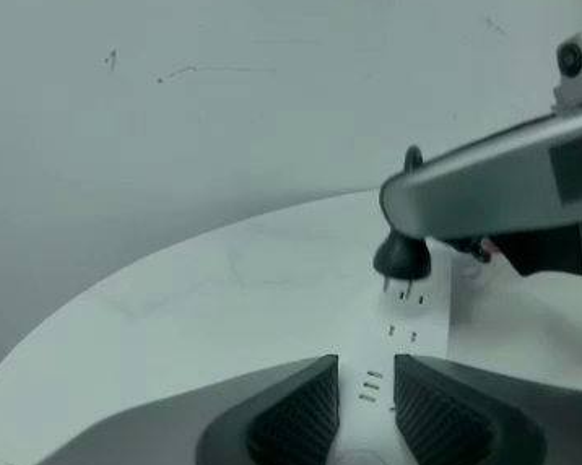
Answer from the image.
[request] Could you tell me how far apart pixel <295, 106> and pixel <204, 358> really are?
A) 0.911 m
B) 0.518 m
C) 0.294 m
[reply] C
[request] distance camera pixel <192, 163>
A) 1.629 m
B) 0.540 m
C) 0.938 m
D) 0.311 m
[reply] D
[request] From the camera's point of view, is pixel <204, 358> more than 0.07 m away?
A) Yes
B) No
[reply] A
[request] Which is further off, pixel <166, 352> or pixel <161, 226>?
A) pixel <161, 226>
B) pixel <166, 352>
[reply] A
